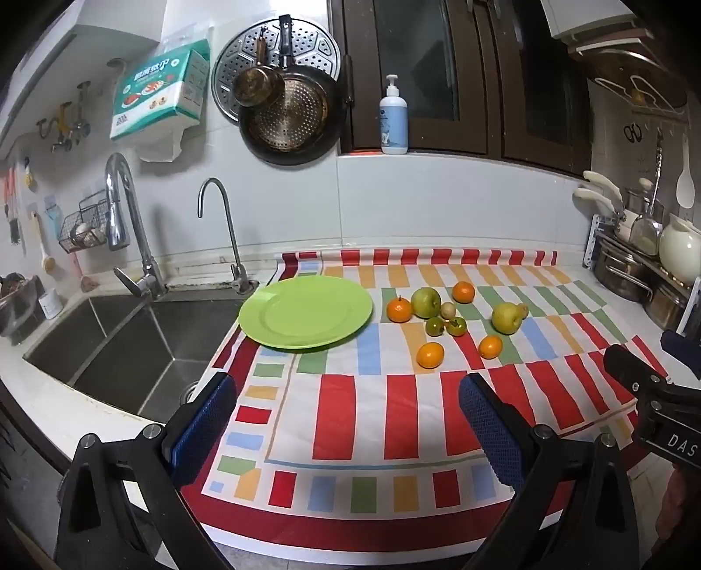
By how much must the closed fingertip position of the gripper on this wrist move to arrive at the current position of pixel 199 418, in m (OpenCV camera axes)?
(-0.048, 0.004, -0.059)

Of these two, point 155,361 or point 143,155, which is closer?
point 143,155

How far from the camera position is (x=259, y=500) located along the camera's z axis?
0.184 m

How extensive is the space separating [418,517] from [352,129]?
2.263 ft

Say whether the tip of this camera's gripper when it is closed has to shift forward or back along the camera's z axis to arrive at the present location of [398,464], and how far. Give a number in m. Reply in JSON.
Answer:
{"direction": "forward", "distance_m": 0.085}

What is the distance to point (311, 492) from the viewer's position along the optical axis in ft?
0.640

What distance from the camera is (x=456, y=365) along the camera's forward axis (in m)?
0.322

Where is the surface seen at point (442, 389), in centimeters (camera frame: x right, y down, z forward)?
(11.2, 10.8, 29.2)

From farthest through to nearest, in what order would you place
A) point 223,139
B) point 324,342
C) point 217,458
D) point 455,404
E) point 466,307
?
1. point 223,139
2. point 466,307
3. point 324,342
4. point 455,404
5. point 217,458

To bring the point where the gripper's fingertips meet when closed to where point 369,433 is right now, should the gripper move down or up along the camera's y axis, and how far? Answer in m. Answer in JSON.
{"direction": "down", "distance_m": 0.103}

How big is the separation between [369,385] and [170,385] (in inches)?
22.52

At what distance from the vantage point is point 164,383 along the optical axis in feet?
1.882

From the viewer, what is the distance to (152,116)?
0.340m

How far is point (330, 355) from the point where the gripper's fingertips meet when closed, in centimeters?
22.8

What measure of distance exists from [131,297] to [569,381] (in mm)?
1009

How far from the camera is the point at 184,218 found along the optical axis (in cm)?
58.4

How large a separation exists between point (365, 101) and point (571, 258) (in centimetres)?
68.9

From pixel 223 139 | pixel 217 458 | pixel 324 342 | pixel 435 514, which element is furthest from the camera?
pixel 223 139

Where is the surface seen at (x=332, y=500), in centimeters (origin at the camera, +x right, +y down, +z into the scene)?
(-1.3, 17.7, 18.8)

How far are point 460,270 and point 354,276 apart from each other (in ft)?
0.789

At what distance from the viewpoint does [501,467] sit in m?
0.063

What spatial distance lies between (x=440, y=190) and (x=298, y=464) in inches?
22.29

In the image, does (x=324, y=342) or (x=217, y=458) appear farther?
(x=324, y=342)

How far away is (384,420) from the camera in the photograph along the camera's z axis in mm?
263

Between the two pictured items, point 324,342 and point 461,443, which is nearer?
point 461,443

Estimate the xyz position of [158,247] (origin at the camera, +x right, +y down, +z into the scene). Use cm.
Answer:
(-54.2, -14.6, 62.7)

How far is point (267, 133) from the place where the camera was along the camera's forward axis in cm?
44.9
